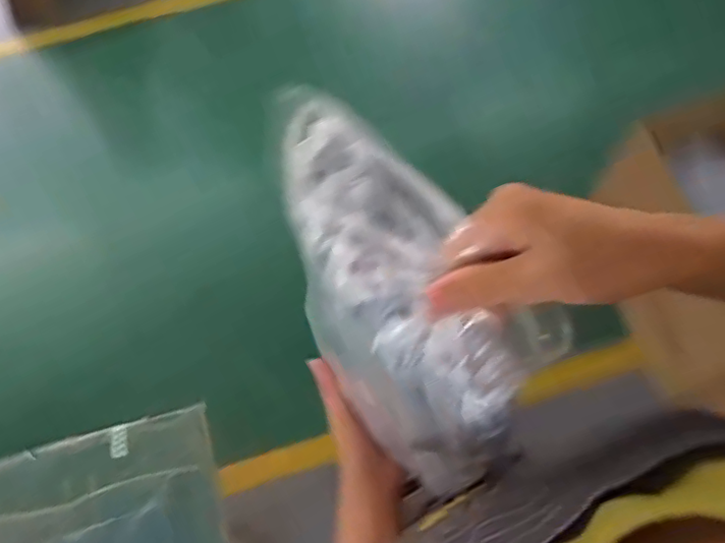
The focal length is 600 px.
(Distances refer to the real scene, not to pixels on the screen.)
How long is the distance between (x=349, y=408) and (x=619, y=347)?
83.3 centimetres

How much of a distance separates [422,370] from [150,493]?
0.387 meters

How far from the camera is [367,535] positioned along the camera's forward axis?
18.83 inches

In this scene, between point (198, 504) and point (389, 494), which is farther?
point (198, 504)

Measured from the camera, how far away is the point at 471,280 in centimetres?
28.9

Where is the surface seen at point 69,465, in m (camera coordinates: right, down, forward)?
(-0.301, 0.199, 0.595)

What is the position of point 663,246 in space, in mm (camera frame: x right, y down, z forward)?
(137, -11, 285)

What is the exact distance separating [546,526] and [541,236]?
0.135 metres

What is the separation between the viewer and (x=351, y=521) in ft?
1.596

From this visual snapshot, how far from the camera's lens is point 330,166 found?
37.4 centimetres

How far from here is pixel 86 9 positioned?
2.363 metres

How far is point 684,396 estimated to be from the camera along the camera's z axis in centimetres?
106.4

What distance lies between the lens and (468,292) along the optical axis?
11.44 inches

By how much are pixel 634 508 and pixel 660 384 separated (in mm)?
990

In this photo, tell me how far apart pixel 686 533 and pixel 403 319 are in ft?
0.523

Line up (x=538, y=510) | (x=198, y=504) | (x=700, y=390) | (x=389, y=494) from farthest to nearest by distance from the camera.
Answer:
(x=700, y=390)
(x=198, y=504)
(x=389, y=494)
(x=538, y=510)

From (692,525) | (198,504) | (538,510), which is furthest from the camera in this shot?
(198,504)

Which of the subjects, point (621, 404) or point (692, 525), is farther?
point (621, 404)

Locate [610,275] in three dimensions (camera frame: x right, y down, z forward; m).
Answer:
(0.115, 0.002, 0.288)

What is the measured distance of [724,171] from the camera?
1.437 m

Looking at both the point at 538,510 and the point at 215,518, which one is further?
the point at 215,518

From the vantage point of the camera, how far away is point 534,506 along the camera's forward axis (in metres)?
0.304

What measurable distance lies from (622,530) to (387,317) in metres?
0.152
